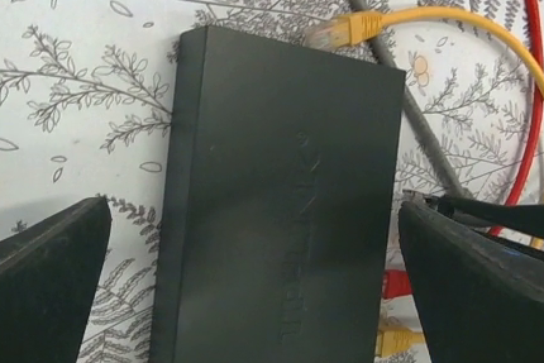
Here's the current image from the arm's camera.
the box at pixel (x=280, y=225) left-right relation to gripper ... Right.
